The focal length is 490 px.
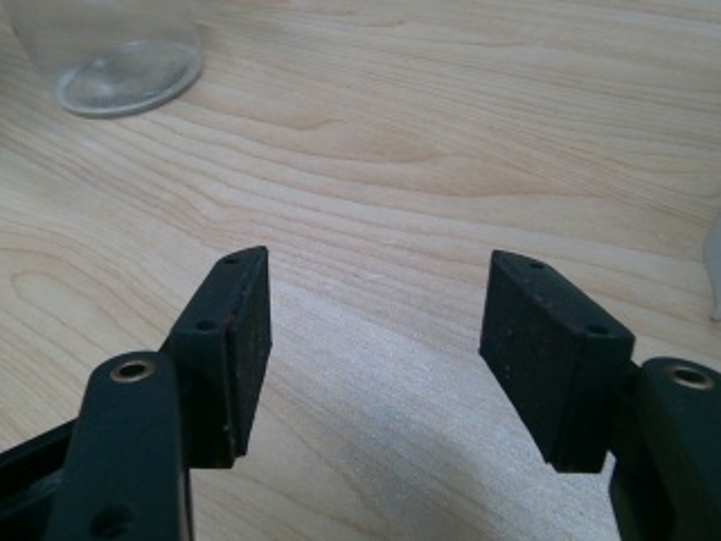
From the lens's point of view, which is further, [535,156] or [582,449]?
[535,156]

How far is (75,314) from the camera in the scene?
0.511 feet

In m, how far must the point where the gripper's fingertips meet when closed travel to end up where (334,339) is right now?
0.037

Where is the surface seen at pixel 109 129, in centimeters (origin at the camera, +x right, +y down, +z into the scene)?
(-11.7, -6.6, 22.2)

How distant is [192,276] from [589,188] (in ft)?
0.472

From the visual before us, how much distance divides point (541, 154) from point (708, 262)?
0.224 ft

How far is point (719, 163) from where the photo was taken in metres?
0.186

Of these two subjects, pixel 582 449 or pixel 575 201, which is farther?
pixel 575 201

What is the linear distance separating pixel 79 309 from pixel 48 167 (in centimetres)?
8.7

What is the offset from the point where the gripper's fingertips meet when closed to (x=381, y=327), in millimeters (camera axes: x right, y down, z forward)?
(3, 11, 35)

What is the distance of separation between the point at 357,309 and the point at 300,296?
0.019 metres

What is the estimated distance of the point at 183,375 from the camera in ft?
0.232

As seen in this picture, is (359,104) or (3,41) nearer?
(359,104)

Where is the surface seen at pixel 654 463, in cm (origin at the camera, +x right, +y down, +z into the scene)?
(3.6, 2.3, 6.1)

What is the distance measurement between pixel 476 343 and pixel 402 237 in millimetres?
46

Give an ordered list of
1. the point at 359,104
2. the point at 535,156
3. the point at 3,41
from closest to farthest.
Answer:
the point at 535,156
the point at 359,104
the point at 3,41

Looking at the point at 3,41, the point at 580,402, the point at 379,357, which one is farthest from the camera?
the point at 3,41

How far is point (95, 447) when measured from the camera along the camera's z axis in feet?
0.175

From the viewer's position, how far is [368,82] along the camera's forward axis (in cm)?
23.4

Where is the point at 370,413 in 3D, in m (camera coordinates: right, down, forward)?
(0.003, 0.038, 0.131)

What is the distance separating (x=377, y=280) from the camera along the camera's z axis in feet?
0.520

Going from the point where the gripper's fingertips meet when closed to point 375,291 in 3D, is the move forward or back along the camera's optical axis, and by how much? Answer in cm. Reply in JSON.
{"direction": "forward", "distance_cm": 4.3}

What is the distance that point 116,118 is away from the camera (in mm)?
227

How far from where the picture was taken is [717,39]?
24.1 cm

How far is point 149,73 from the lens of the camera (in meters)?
0.221

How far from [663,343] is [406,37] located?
19.7 centimetres

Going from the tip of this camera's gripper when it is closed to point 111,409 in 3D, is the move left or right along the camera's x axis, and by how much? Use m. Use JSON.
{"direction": "left", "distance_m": 0.034}
